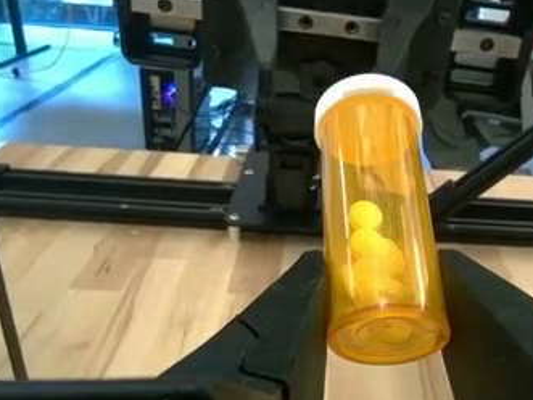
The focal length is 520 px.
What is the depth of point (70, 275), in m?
0.452
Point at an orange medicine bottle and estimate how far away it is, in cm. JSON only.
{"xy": [387, 315], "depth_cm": 8.9}
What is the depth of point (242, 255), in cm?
49.7
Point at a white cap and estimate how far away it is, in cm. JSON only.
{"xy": [363, 84], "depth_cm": 12.0}
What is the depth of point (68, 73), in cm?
360.3
